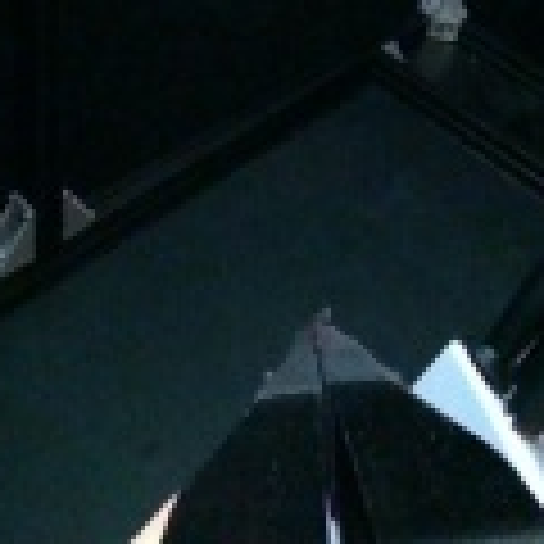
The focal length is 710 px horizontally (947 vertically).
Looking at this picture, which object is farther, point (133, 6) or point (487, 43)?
point (487, 43)

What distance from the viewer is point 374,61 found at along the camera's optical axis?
721 mm

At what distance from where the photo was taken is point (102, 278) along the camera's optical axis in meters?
0.463

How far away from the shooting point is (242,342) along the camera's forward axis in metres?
0.456

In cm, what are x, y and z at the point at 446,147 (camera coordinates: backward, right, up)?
(-67.0, 16.7, 8.9)

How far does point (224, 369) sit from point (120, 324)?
0.222 ft

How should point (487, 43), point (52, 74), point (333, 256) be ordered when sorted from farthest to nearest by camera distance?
point (487, 43)
point (333, 256)
point (52, 74)

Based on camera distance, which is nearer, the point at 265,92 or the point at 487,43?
the point at 265,92

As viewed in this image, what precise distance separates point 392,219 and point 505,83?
1.014 feet

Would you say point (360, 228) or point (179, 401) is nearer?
point (179, 401)

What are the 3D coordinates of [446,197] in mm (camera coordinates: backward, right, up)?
(-615, 153, 49)

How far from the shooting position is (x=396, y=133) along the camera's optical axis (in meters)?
0.662

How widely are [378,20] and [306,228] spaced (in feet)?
0.887

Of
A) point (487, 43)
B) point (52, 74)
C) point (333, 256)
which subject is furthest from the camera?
point (487, 43)

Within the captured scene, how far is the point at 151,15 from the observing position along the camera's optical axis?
455mm

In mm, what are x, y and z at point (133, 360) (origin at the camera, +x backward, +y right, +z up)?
(-427, -82, -39)

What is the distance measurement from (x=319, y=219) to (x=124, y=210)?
0.153 m

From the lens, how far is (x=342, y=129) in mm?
646

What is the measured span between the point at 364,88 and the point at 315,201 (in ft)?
0.594

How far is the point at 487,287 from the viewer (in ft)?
1.792

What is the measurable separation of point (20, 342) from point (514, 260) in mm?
383

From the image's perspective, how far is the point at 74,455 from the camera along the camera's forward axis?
0.380 meters

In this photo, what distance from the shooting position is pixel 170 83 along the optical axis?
49.8 cm
